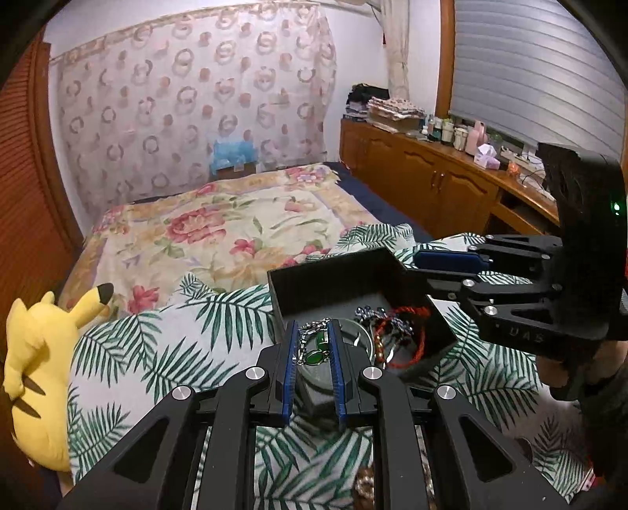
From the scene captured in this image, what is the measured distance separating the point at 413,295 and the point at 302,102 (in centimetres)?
200.5

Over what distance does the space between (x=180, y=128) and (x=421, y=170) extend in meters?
1.755

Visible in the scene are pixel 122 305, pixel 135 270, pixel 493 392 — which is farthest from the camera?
pixel 135 270

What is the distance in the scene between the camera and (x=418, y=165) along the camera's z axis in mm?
1351

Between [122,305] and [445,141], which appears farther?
[445,141]

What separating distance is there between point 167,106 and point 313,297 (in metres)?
1.910

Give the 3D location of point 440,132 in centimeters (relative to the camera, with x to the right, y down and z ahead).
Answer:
(92.7, -98.6, 139.2)

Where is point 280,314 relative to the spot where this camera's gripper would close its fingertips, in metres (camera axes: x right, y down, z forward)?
(-0.026, 0.002, 0.052)

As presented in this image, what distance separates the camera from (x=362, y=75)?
65.05 inches

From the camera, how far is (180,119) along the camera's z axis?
1.361m

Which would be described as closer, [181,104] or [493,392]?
[493,392]

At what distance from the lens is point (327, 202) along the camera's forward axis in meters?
1.065

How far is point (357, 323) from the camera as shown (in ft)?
0.719

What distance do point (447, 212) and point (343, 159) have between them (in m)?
1.225

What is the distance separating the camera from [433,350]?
19.5 cm

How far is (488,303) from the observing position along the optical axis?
10.8cm

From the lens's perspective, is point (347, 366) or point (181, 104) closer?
point (347, 366)

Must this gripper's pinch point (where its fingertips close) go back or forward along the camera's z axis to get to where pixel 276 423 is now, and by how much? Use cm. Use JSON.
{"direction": "back", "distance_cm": 6.8}

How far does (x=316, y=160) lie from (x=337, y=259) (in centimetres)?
202.8

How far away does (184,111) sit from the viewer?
4.387 feet

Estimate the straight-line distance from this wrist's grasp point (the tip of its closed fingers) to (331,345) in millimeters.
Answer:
36

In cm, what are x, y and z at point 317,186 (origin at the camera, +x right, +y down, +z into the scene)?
(1.9, -41.6, 120.2)

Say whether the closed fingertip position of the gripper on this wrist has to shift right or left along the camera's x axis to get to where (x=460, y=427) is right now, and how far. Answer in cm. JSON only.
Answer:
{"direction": "right", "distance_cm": 4.0}

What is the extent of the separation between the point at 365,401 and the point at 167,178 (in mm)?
2080

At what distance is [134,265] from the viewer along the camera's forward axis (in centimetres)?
70.8

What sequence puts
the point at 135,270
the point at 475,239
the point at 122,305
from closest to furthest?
the point at 475,239 → the point at 122,305 → the point at 135,270

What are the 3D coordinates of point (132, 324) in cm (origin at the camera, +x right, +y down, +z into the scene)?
(-21.6, 6.8, 22.2)
